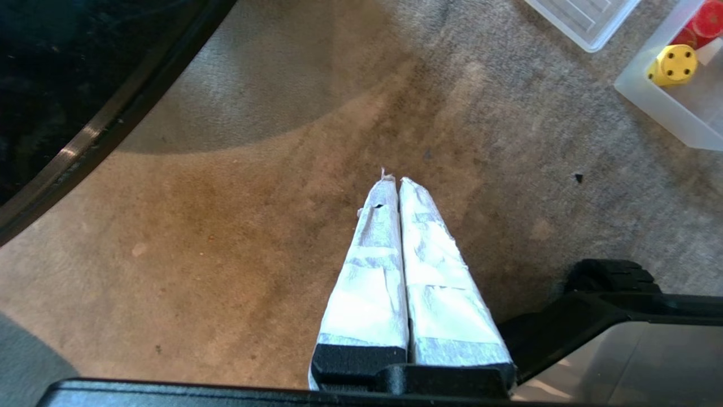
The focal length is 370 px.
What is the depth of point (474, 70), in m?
0.551
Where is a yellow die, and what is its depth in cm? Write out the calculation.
Position in the image: (673, 63)
Opposite edges: (658, 55), (690, 78)
Apparent size = √((690 − 658)² + (78 − 55)²) = 39 px
Real size ≈ 5.4 cm
Depth = focal length × real size / apparent size = 370 × 5.4 / 39 = 51.2 cm
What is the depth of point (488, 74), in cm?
55.1
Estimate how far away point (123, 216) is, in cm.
59.5
